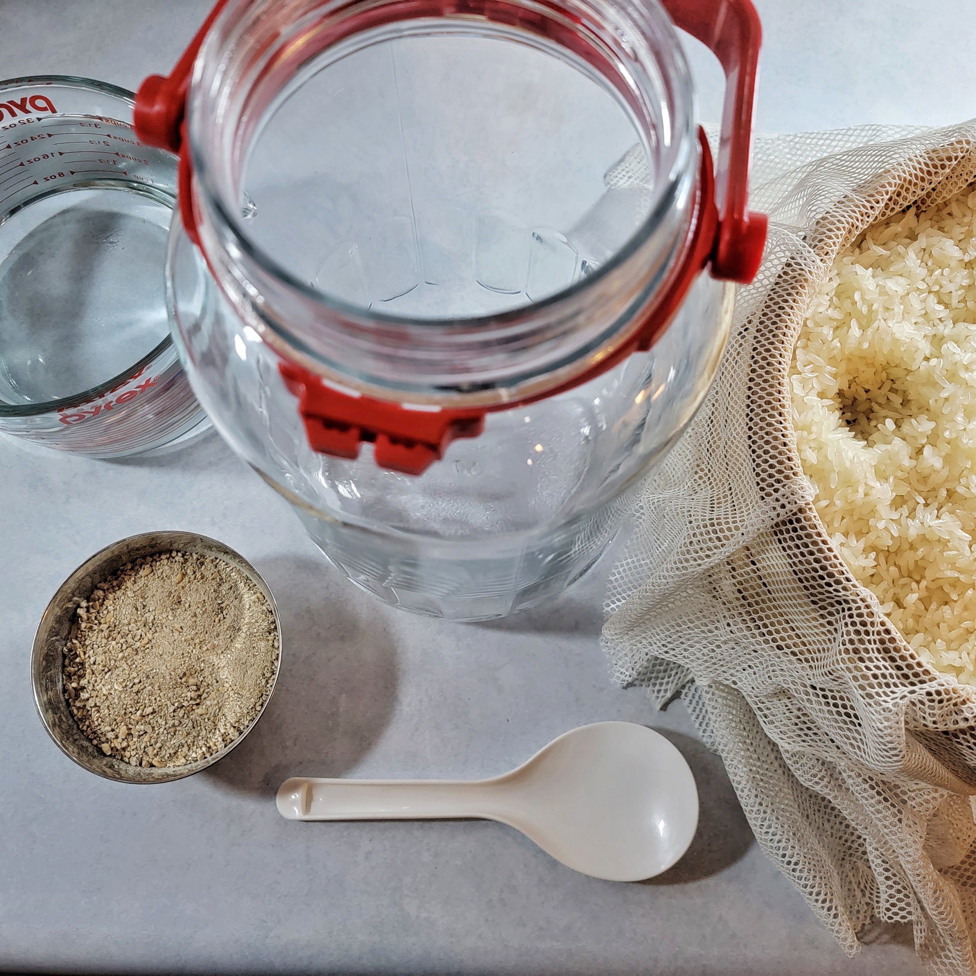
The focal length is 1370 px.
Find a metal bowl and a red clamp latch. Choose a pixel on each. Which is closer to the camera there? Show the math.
Metal bowl: at (61, 631), depth ≈ 56.8 cm
Red clamp latch: at (376, 424), depth ≈ 40.0 cm
Depths: 40.0 < 56.8
Closer: red clamp latch
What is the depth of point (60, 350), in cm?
60.0
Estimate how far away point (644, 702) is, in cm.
58.6
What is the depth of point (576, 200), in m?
0.536
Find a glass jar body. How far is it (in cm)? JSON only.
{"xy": [479, 483], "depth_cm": 51.6}
